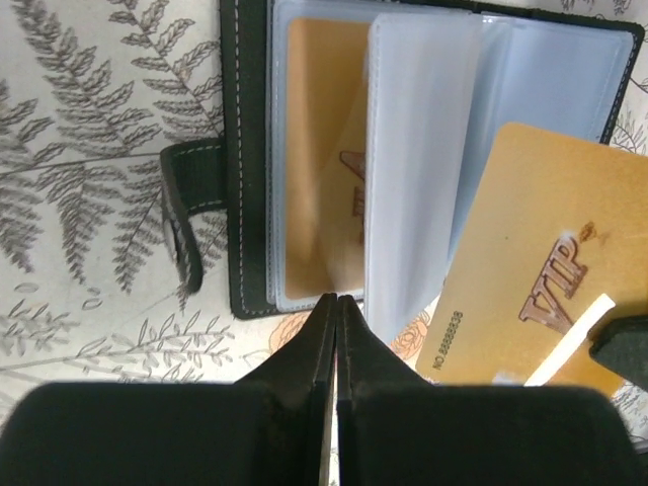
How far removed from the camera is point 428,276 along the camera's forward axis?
0.530ft

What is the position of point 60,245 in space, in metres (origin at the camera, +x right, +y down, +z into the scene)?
(-0.072, 0.001, 0.122)

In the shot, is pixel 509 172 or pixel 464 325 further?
pixel 464 325

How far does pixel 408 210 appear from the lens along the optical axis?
0.139m

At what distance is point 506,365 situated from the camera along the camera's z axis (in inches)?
4.89

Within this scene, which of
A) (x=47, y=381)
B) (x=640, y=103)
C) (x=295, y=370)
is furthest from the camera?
(x=640, y=103)

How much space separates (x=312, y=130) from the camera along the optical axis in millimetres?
125

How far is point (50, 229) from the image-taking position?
119mm

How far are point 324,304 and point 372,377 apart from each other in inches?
2.07

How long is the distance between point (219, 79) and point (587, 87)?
0.436 feet

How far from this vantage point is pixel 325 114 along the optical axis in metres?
0.124

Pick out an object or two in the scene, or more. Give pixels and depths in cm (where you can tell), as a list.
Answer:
- orange-yellow credit card [581, 253]: 10.2 cm
- raised clear sleeve [414, 172]

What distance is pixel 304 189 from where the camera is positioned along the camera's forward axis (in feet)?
0.431

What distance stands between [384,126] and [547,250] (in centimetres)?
5.4

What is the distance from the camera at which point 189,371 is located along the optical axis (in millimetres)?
155

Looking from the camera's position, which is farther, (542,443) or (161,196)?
(161,196)

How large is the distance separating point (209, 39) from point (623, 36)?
0.480 ft

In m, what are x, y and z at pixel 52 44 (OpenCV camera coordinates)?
(-0.062, -0.046, 0.102)
